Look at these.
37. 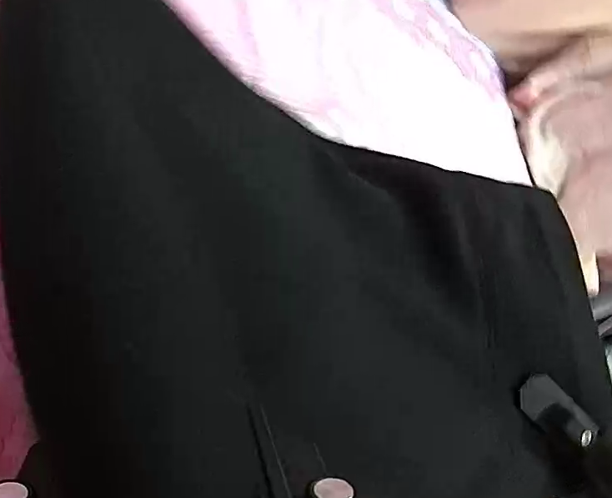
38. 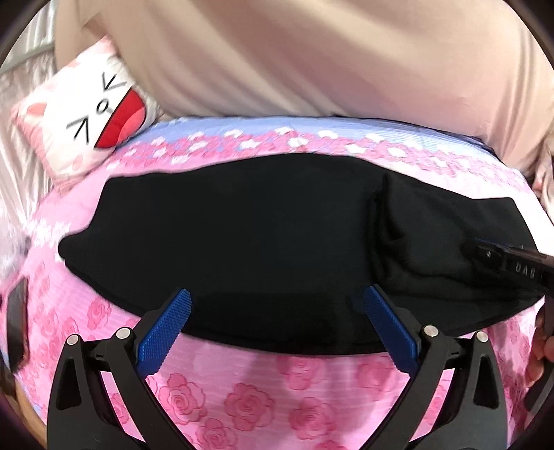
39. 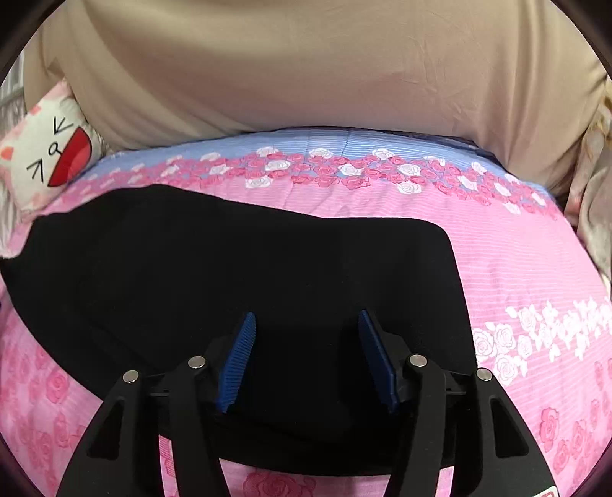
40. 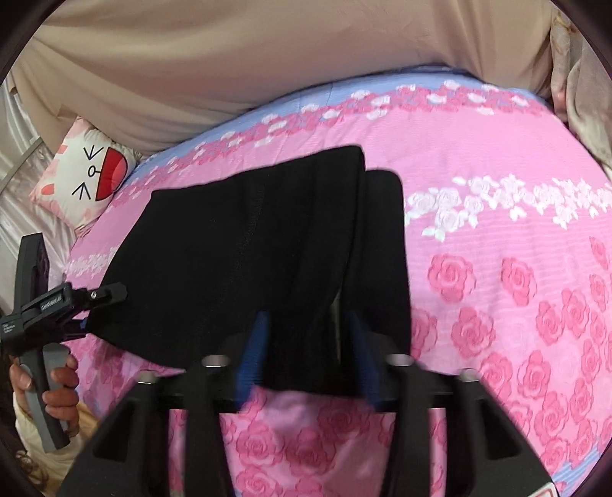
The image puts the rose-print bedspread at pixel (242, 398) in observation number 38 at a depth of 11 cm.
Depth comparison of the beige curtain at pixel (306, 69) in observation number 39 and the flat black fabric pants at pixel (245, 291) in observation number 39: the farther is the beige curtain.
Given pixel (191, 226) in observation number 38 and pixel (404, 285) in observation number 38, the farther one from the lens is pixel (191, 226) in observation number 38.
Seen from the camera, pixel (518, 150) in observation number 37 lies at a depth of 72 cm.
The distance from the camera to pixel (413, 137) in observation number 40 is 25 cm.
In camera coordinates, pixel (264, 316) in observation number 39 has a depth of 13 cm.
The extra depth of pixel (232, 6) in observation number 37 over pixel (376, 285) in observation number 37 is 11 cm.
